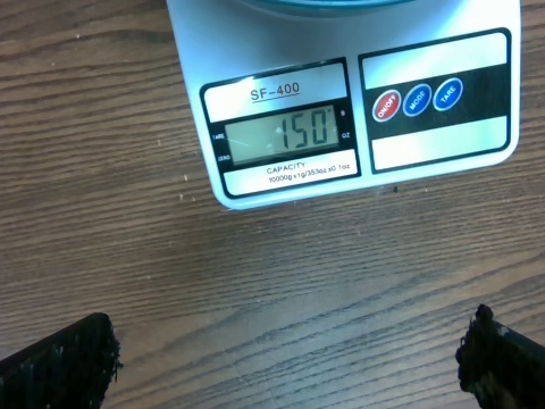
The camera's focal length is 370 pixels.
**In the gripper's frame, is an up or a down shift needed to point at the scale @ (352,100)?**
Up.

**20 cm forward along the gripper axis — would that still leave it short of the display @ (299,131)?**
Nope.

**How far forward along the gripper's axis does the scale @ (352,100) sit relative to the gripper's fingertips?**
Roughly 10.5 cm.

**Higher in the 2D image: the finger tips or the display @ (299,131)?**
The display @ (299,131).

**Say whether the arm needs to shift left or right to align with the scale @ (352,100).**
Right.

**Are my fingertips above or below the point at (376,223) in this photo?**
Below.

